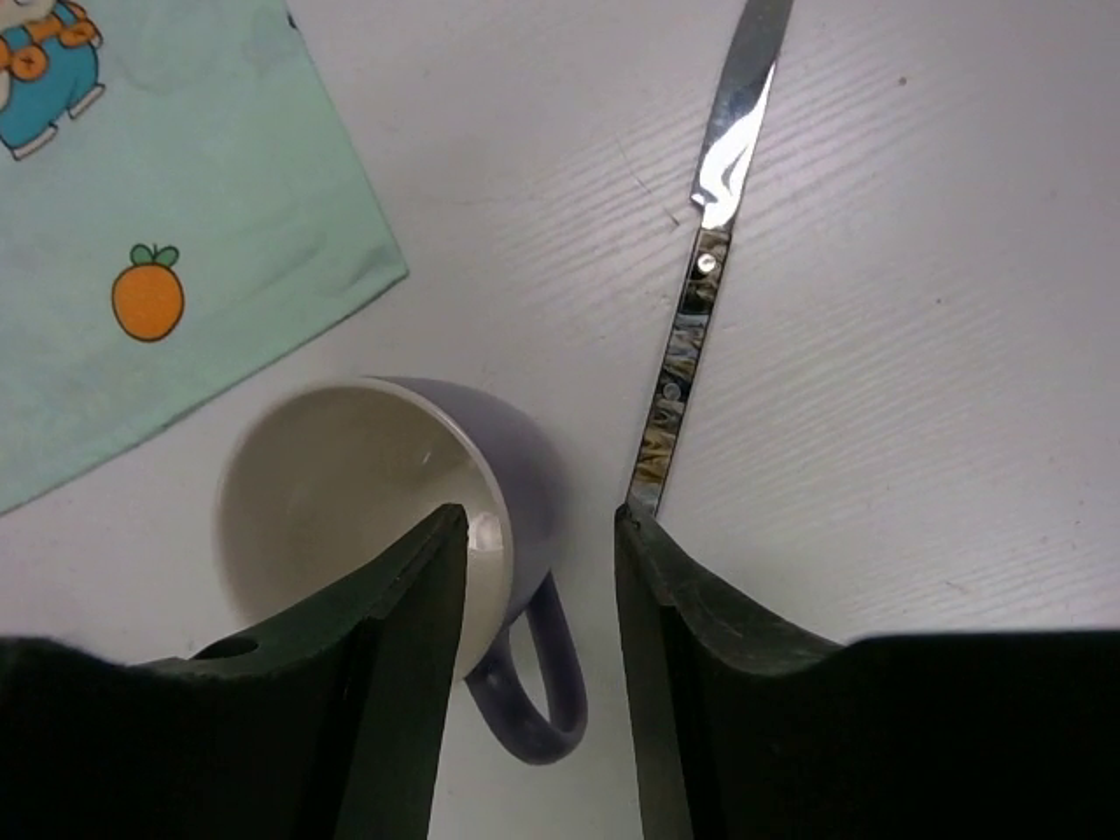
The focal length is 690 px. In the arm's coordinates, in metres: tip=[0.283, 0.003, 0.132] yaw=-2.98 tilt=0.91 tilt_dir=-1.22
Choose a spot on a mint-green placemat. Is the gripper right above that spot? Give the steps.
Mint-green placemat: at (193, 226)
Going straight down, the gripper lands at: (619, 479)
Gap right in the image ~ -0.175 m
Gap up in the image ~ 0.105 m
Image right, in the arm's axes = (cos(yaw), sin(yaw)) = (cos(-2.98), sin(-2.98)) = (-0.987, -0.161)
Image up, in the arm's axes = (-sin(yaw), cos(yaw)) = (0.161, -0.987)
Move = gap right * image right + gap up * image up = -0.175 * (-0.987, -0.161) + 0.105 * (0.161, -0.987) = (0.190, -0.075) m
Goal = tip + move = (0.283, 0.003) + (0.190, -0.075) = (0.473, -0.072) m
Length of the move = sqrt(0.190**2 + (-0.075)**2) = 0.204 m
Lined up (within 0.02 m)? 0.204 >= 0.02, so no
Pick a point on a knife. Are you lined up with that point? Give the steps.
Knife: at (756, 44)
Going straight down, the gripper lands at: (619, 479)
Gap right in the image ~ 0.051 m
Gap up in the image ~ 0.153 m
Image right, in the arm's axes = (cos(yaw), sin(yaw)) = (cos(-2.98), sin(-2.98)) = (-0.987, -0.161)
Image up, in the arm's axes = (-sin(yaw), cos(yaw)) = (0.161, -0.987)
Move = gap right * image right + gap up * image up = 0.051 * (-0.987, -0.161) + 0.153 * (0.161, -0.987) = (-0.026, -0.159) m
Goal = tip + move = (0.283, 0.003) + (-0.026, -0.159) = (0.257, -0.156) m
Length of the move = sqrt((-0.026)**2 + (-0.159)**2) = 0.161 m
Lined up (within 0.02 m)? 0.161 >= 0.02, so no
